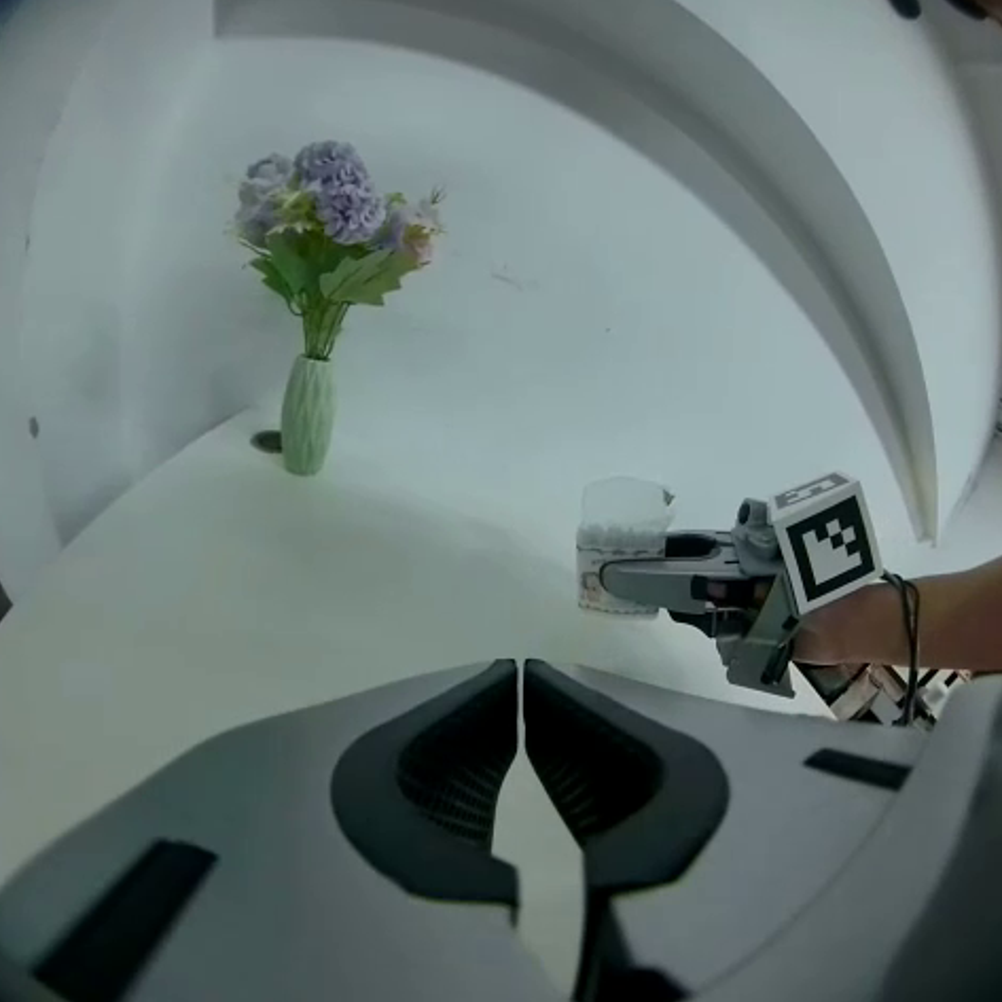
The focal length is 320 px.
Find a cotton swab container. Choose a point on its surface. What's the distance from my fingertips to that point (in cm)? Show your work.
Where the fingertips would meet: at (537, 646), depth ≈ 11.0 cm
Cotton swab container: at (625, 515), depth ≈ 23.8 cm
Forward = object depth − fingertip depth = 23.8 − 11.0 = 12.8 cm
Right of the fingertips ≈ 7.6 cm
Down from the fingertips ≈ -4.1 cm
Distance = √(forward² + right² + down²) = √(12.8² + 7.6² + (-4.1)²) = 15.4 cm
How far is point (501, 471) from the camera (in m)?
0.537
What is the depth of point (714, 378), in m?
0.540
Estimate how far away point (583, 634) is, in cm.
29.0
